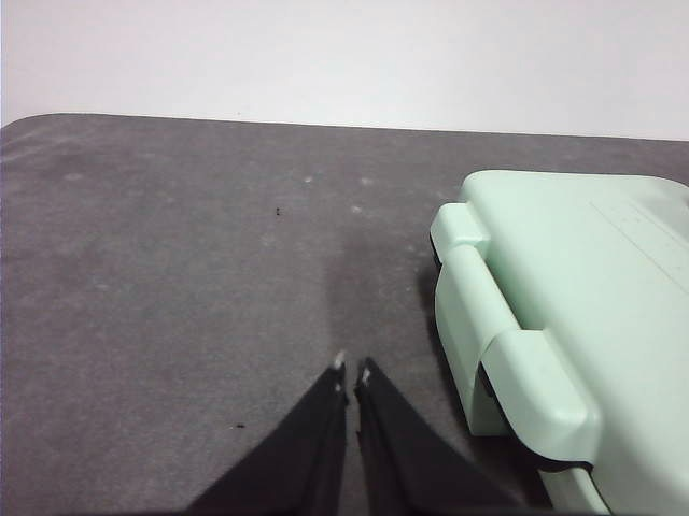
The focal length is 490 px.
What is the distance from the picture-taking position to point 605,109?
71.8 cm

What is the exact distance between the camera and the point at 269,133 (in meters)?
0.65

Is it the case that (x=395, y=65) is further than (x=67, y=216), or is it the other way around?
(x=395, y=65)

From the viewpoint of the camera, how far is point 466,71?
67.0 centimetres

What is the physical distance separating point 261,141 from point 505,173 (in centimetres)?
36.9

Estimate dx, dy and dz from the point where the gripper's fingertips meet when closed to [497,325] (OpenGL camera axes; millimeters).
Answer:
(64, 0, -96)

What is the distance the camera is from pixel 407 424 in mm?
87

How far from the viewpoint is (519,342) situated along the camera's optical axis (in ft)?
0.67

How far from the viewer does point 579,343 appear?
0.19m

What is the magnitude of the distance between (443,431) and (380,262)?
0.541 ft

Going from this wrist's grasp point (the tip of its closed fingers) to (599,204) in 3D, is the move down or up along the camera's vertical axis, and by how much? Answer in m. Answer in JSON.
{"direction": "up", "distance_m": 0.063}

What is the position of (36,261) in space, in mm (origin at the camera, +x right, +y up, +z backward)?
(-230, -2, -357)

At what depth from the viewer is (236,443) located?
0.786 ft

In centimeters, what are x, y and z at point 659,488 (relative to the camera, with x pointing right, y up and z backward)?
(9.3, -7.0, -14.8)

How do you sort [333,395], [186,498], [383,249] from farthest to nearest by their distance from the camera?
[383,249]
[186,498]
[333,395]

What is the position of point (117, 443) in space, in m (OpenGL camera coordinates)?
(-0.112, -0.088, -0.234)

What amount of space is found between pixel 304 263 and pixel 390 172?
0.725 feet

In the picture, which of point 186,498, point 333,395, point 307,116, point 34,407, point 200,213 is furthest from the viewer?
point 307,116

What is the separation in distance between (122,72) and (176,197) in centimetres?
27.7

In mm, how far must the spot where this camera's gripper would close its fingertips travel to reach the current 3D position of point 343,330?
196

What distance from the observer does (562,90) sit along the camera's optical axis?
697mm

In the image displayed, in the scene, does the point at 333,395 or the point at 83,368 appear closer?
the point at 333,395

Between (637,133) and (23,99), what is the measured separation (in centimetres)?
86.6

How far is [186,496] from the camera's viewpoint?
0.21m

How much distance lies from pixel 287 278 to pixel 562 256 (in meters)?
0.19

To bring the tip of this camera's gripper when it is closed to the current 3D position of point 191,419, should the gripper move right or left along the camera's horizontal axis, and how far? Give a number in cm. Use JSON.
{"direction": "left", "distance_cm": 8.3}

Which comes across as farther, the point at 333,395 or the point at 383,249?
the point at 383,249
